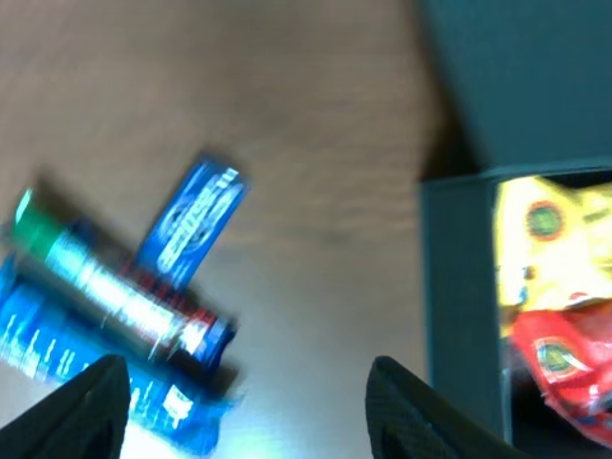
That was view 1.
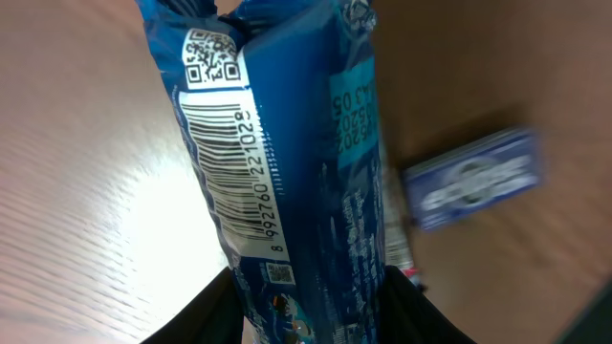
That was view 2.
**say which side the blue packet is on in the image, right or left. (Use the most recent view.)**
right

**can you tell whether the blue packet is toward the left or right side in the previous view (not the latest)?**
left

